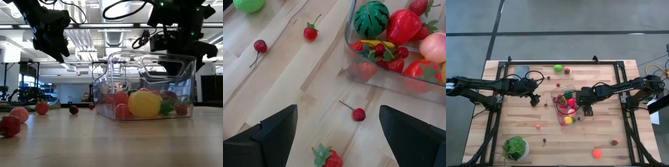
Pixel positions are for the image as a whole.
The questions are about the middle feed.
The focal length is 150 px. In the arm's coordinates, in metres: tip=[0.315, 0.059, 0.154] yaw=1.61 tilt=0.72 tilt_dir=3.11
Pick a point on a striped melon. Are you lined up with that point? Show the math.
Striped melon: at (371, 18)
Spot straight below the gripper: (326, 128)
Error right in the picture ≈ 0.073 m
Error up in the picture ≈ 0.173 m
Picture right, in the arm's axes = (cos(yaw), sin(yaw)) = (cos(1.61), sin(1.61)) = (-0.039, 0.999)
Picture up, in the arm's axes = (-sin(yaw), cos(yaw)) = (-0.999, -0.039)
Move = error right × picture right + error up × picture up = 0.073 × (-0.039, 0.999) + 0.173 × (-0.999, -0.039) = (-0.176, 0.066) m
New position = tip + move = (0.315, 0.059) + (-0.176, 0.066) = (0.139, 0.125) m
Distance to move = √((-0.176)² + 0.066²) = 0.188 m
Lined up (within 0.02 m)? 0.188 ≥ 0.02, so no
